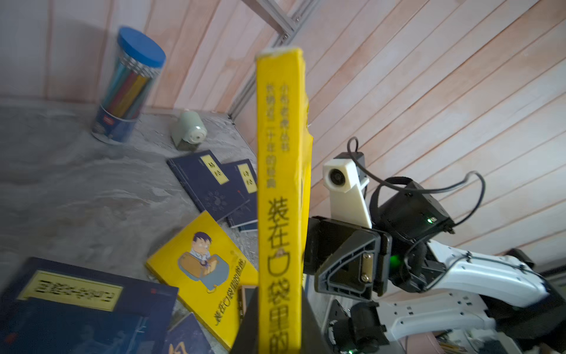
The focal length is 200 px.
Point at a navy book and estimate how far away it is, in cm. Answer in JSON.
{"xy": [213, 189], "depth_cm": 50.2}
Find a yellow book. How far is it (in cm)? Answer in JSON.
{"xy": [199, 263], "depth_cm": 37.8}
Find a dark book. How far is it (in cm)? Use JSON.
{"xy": [46, 279], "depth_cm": 24.1}
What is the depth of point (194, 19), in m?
0.463
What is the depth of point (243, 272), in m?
0.429
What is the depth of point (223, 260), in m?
0.413
